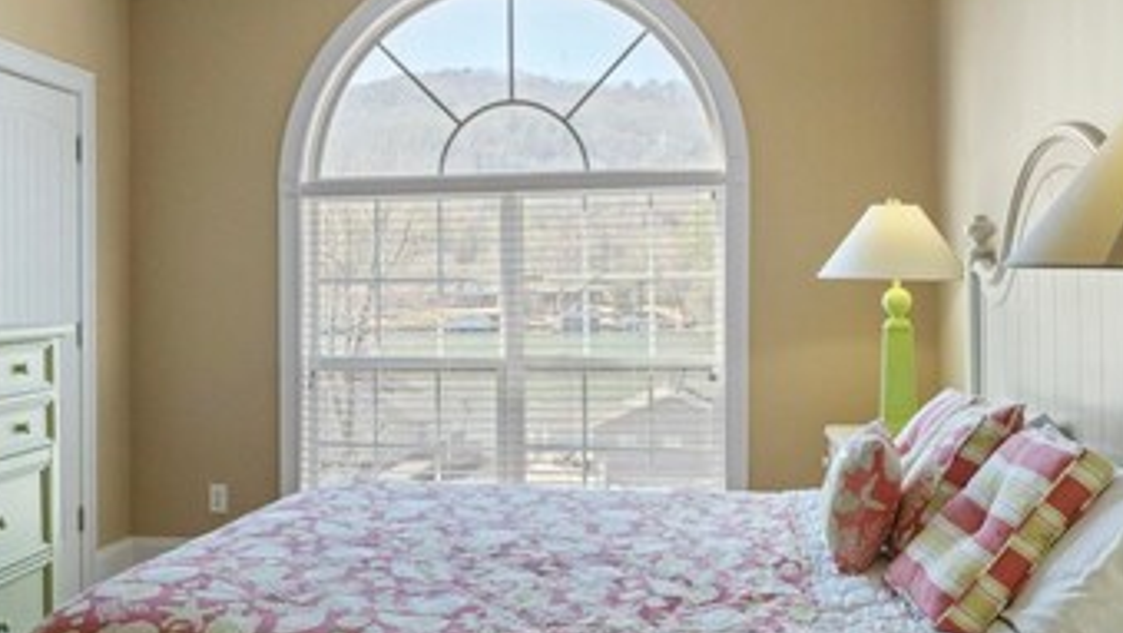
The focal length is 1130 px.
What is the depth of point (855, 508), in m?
2.318
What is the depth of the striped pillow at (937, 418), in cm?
278.5
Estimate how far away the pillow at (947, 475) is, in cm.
234.0
